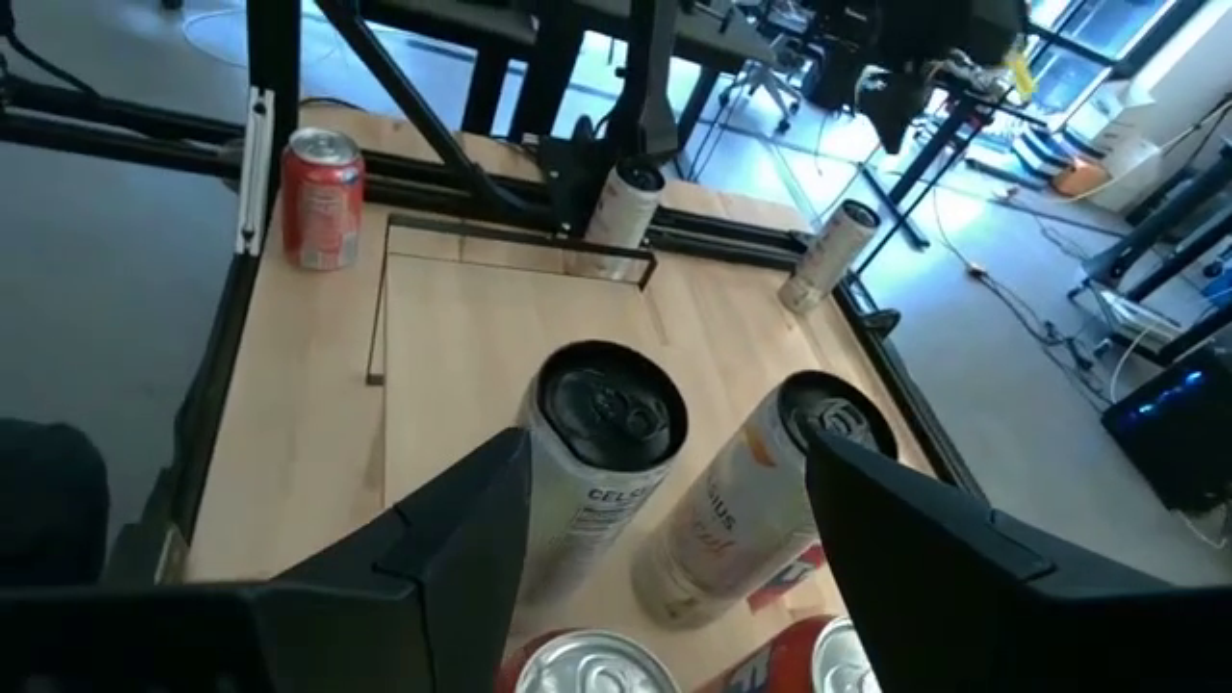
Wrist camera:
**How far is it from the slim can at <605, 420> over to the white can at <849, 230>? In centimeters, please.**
64.3 centimetres

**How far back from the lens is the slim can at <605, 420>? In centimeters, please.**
20.5 centimetres

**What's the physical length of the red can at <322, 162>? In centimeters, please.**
12.5 centimetres

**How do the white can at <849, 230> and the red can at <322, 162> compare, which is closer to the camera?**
the red can

